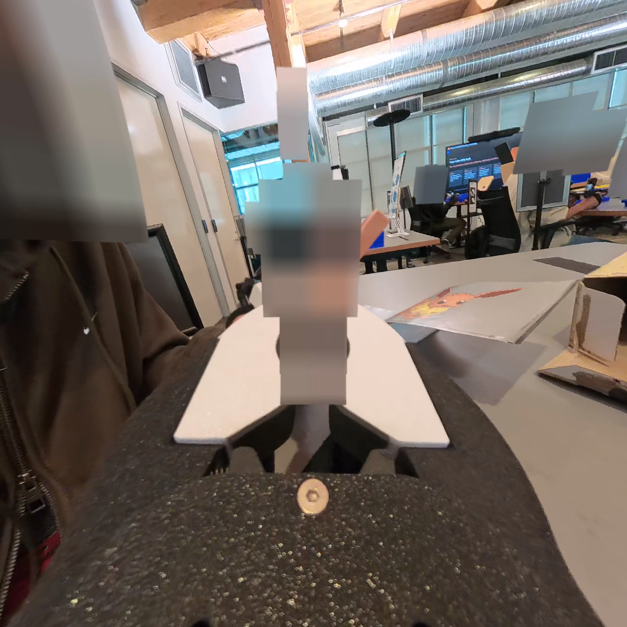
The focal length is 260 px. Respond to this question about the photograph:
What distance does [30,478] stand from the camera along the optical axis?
0.199m

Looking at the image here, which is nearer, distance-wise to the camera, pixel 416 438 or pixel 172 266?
pixel 416 438

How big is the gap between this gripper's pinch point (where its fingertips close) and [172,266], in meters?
0.702

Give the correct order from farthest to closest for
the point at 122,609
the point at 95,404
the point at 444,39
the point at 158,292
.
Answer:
1. the point at 444,39
2. the point at 158,292
3. the point at 95,404
4. the point at 122,609

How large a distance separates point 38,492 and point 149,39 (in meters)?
3.880

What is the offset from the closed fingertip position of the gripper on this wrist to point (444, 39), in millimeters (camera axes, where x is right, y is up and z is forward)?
(1719, 3594, 3313)

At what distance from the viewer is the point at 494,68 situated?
13.131 ft

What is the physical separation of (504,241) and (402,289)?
6.853 ft

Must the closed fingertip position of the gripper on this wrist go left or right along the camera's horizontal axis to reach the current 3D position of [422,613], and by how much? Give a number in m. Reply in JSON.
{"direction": "right", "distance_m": 0.016}

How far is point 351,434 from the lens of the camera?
0.072 metres

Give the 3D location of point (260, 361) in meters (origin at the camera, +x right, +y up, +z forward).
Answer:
(-0.017, -0.015, 0.086)

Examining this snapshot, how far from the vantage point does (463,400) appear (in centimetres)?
7.4

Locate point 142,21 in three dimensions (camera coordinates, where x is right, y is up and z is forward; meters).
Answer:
(-1.573, 2.690, 2.425)

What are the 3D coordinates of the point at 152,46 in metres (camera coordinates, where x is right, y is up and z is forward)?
(-1.569, 2.609, 2.571)

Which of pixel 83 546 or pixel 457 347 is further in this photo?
pixel 457 347

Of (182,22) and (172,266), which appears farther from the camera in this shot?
(182,22)

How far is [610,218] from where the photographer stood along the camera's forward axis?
3.983m

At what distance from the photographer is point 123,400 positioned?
0.266 metres

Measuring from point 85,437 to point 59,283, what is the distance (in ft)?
0.477

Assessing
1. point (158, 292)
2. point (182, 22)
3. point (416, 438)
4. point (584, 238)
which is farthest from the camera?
point (182, 22)

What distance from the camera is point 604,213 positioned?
1719 mm

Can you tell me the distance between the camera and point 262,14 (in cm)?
304.5

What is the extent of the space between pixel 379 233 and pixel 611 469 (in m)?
0.215

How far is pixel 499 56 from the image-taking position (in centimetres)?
382.1

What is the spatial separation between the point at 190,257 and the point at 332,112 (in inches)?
147.73

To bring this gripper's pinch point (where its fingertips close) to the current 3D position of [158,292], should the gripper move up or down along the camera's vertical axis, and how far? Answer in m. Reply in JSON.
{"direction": "up", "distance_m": 0.047}

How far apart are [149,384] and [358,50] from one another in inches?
196.36
